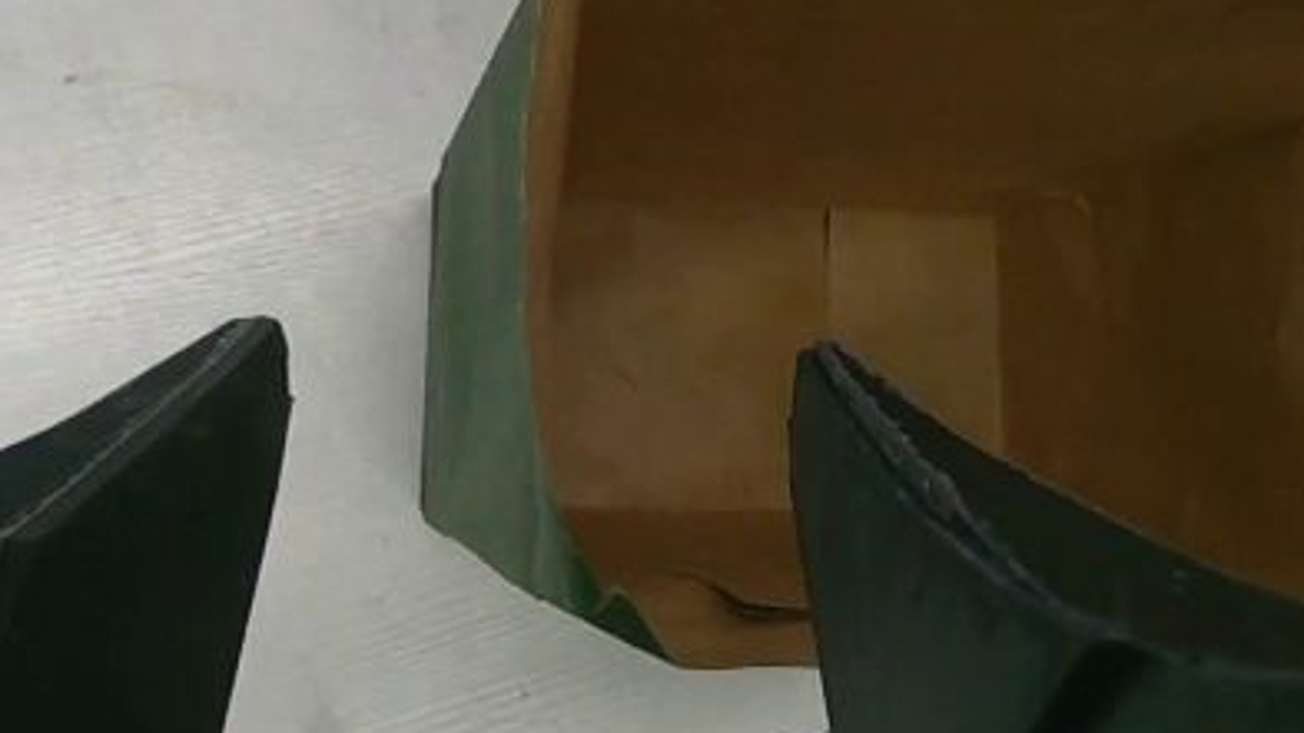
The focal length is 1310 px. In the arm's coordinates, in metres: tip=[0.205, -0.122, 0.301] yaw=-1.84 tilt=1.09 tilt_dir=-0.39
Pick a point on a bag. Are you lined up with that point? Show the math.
Bag: pixel (1235, 210)
Where the gripper would land, going straight down: (374, 422)
Gap right in the image ≈ 0.211 m
Gap up in the image ≈ 0.054 m
Image right, in the arm's axes = (cos(yaw), sin(yaw)) = (cos(-1.84), sin(-1.84)) = (-0.266, -0.964)
Image up, in the arm's axes = (-sin(yaw), cos(yaw)) = (0.964, -0.266)
Move = gap right × image right + gap up × image up = 0.211 × (-0.266, -0.964) + 0.054 × (0.964, -0.266) = (-0.004, -0.218) m
New position = tip + move = (0.205, -0.122) + (-0.004, -0.218) = (0.201, -0.340) m
Length of the move = √((-0.004)² + (-0.218)²) = 0.218 m
Lined up (within 0.02 m)? 0.218 ≥ 0.02, so no
